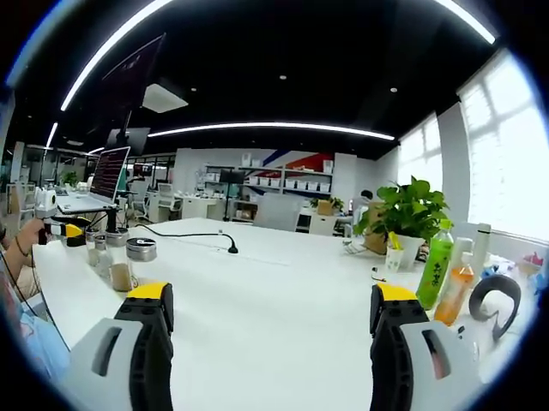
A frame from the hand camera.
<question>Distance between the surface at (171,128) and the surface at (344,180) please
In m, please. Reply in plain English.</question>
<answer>Best guess: 5.02 meters.</answer>
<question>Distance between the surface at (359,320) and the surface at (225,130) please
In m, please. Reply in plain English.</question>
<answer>Best guess: 5.14 meters.</answer>
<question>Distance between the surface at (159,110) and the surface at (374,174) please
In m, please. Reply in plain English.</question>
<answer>Best guess: 5.92 meters.</answer>
